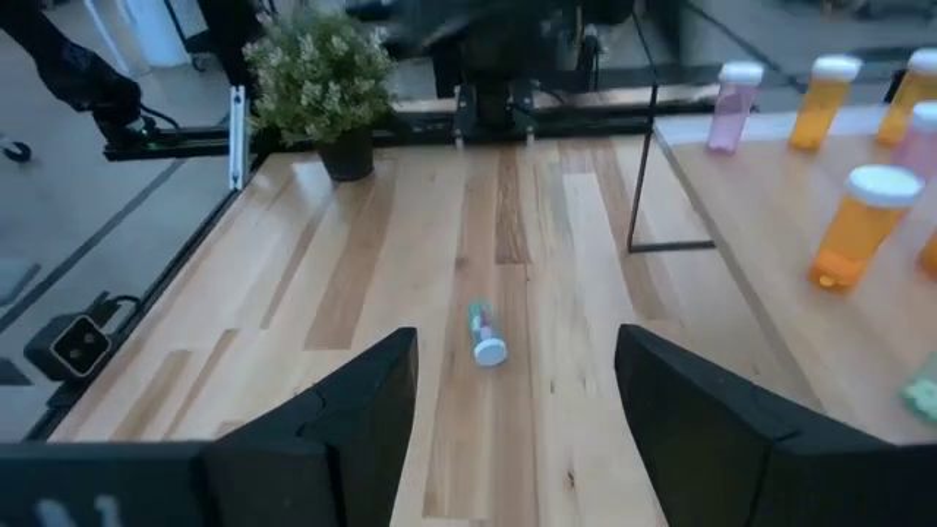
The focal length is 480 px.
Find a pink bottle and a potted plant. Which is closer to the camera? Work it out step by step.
Pink bottle: pixel (740, 75), depth ≈ 33.2 cm
Potted plant: pixel (319, 63), depth ≈ 54.1 cm
Compare the depths: 33.2 < 54.1
Closer to the camera: pink bottle
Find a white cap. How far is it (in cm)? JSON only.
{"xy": [886, 188], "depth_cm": 21.4}
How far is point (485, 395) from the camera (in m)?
0.39
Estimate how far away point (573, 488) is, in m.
0.33
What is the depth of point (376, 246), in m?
0.55
